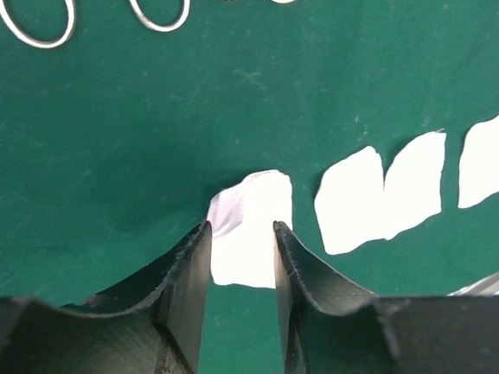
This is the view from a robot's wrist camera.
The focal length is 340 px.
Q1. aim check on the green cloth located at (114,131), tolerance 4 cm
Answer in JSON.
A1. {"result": false}

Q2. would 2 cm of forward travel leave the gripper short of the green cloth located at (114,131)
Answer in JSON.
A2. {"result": true}

